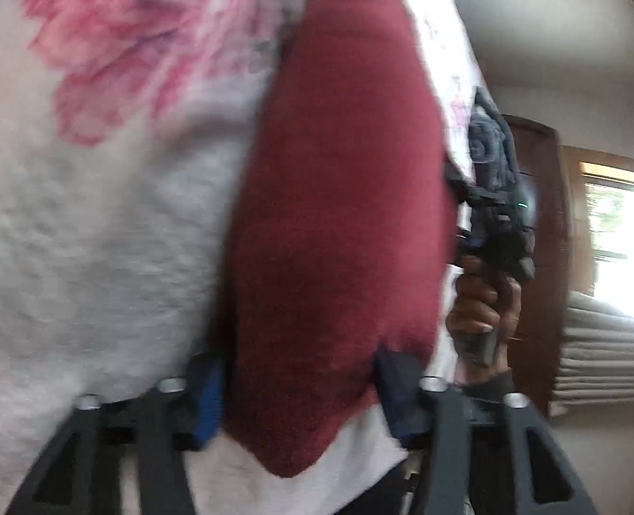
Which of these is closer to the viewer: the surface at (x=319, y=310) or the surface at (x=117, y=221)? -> the surface at (x=117, y=221)
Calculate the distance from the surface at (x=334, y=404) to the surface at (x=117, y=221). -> 0.090m
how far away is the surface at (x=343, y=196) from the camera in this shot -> 0.095m
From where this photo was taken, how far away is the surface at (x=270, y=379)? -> 0.093m
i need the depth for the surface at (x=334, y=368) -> 0.090m
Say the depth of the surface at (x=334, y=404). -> 0.093m
